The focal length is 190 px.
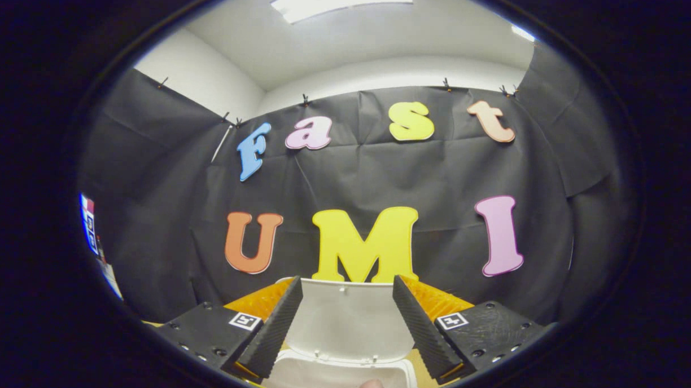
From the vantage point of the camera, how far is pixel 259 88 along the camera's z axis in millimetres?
1675

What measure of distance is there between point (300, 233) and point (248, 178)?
1.447 feet

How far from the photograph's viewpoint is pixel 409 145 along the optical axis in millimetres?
634

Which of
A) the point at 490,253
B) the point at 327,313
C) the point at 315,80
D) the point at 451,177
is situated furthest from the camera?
the point at 315,80

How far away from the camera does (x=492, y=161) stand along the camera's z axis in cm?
48.9

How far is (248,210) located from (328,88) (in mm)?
1397

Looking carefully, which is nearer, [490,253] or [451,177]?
[490,253]

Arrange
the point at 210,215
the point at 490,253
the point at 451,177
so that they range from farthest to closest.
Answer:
the point at 210,215
the point at 451,177
the point at 490,253

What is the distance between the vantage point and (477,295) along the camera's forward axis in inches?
13.89

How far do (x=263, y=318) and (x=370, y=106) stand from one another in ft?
2.944

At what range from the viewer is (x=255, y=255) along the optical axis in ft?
2.035

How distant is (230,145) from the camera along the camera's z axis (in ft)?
3.076

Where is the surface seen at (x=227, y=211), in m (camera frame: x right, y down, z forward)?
(-0.587, 0.092, 0.748)

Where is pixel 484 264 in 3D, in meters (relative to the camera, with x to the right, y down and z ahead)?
(0.426, 0.244, 0.385)

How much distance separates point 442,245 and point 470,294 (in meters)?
0.219

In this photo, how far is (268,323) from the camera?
0.215 feet

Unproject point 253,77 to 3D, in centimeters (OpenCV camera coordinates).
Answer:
(-116.5, -167.4, 155.9)

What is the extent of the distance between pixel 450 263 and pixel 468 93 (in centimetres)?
88.3

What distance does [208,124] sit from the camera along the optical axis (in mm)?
866

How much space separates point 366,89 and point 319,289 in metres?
1.021

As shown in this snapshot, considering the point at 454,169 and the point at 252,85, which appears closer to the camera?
the point at 454,169

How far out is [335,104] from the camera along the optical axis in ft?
2.698

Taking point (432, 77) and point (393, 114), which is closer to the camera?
point (393, 114)
